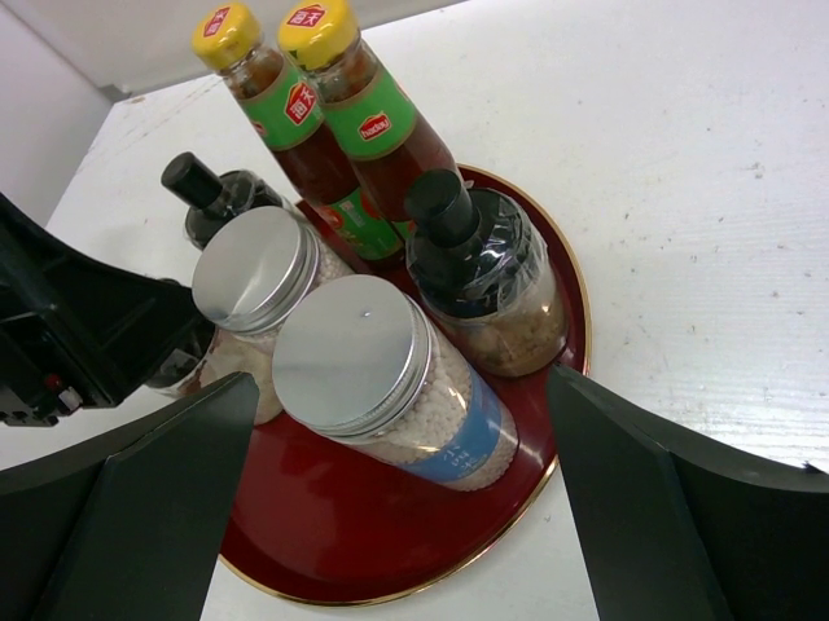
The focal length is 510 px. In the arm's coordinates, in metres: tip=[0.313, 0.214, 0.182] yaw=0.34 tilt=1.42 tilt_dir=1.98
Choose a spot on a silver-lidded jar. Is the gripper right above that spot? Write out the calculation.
Silver-lidded jar: pixel (367, 374)
Spot straight below the gripper: (527, 485)
Offset right in the picture ≈ -0.016 m
Offset up in the picture ≈ 0.008 m
Picture right, in the arm's axes = (cos(yaw), sin(yaw)) = (cos(0.34), sin(0.34)) = (0.943, 0.333)
Picture up, in the arm's axes = (-sin(yaw), cos(yaw)) = (-0.333, 0.943)
Move = offset right × picture right + offset up × picture up = -0.016 × (0.943, 0.333) + 0.008 × (-0.333, 0.943) = (-0.018, 0.002) m
Target = tip + move = (0.313, 0.214) + (-0.018, 0.002) = (0.295, 0.216) m
Length of the move = √((-0.018)² + 0.002²) = 0.018 m
Lined up (within 0.02 m)? 0.018 < 0.02, so yes
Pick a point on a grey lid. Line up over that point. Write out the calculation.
Grey lid: pixel (254, 272)
Spot straight below the gripper: (527, 485)
Offset right in the picture ≈ -0.068 m
Offset up in the picture ≈ 0.061 m
Picture right, in the arm's axes = (cos(yaw), sin(yaw)) = (cos(0.34), sin(0.34)) = (0.943, 0.333)
Picture up, in the arm's axes = (-sin(yaw), cos(yaw)) = (-0.333, 0.943)
Move = offset right × picture right + offset up × picture up = -0.068 × (0.943, 0.333) + 0.061 × (-0.333, 0.943) = (-0.084, 0.035) m
Target = tip + move = (0.313, 0.214) + (-0.084, 0.035) = (0.229, 0.249) m
Length of the move = √((-0.084)² + 0.035²) = 0.091 m
Lined up before the move (within 0.02 m)? 0.091 ≥ 0.02, so no
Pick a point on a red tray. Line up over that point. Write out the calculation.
Red tray: pixel (332, 527)
Spot straight below the gripper: (527, 485)
Offset right in the picture ≈ -0.122 m
Offset up in the picture ≈ -0.013 m
Picture right, in the arm's axes = (cos(yaw), sin(yaw)) = (cos(0.34), sin(0.34)) = (0.943, 0.333)
Picture up, in the arm's axes = (-sin(yaw), cos(yaw)) = (-0.333, 0.943)
Move = offset right × picture right + offset up × picture up = -0.122 × (0.943, 0.333) + (-0.013) × (-0.333, 0.943) = (-0.111, -0.053) m
Target = tip + move = (0.313, 0.214) + (-0.111, -0.053) = (0.202, 0.161) m
Length of the move = √((-0.111)² + (-0.053)²) = 0.123 m
Lined up before the move (within 0.02 m)? 0.123 ≥ 0.02, so no
